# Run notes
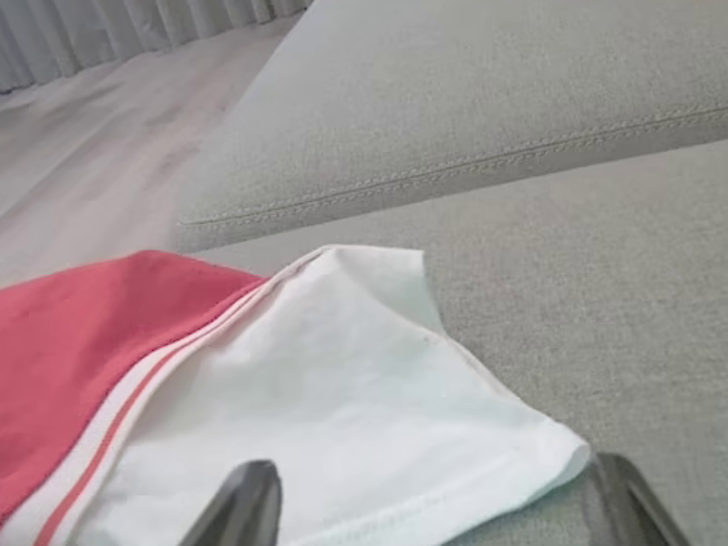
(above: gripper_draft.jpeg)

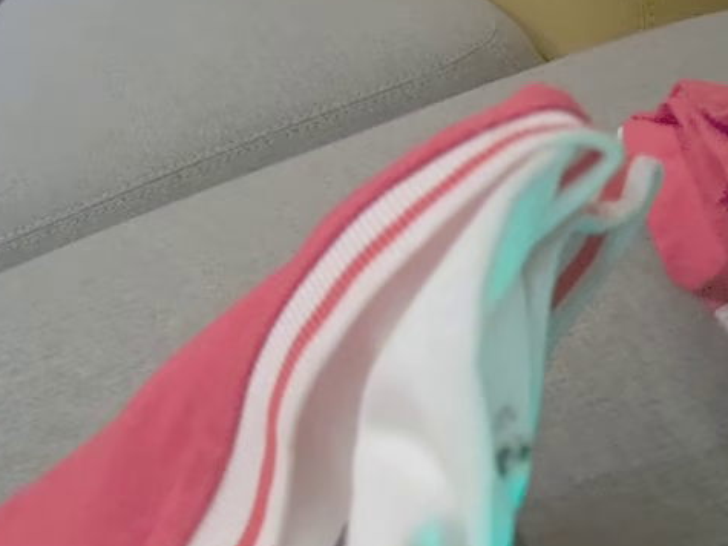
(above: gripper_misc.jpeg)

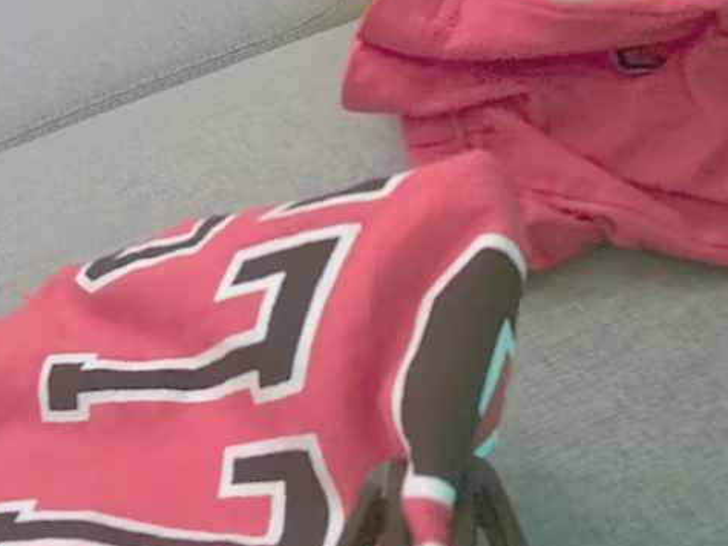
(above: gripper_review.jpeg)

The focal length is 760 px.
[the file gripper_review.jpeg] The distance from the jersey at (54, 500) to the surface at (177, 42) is 54.2 cm.
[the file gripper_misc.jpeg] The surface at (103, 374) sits 23.8 cm from the camera.
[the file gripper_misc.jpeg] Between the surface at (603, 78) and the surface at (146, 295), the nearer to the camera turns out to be the surface at (146, 295).
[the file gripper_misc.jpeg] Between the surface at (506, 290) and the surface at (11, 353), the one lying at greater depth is the surface at (11, 353).
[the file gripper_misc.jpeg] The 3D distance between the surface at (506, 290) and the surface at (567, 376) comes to 9.7 cm.
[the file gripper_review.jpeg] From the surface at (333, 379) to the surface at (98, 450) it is 4.7 cm.
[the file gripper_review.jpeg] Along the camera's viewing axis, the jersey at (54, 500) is 12.5 cm out.
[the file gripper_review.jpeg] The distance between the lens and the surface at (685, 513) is 14.5 cm.
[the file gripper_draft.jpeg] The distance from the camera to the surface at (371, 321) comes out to 22.2 cm.
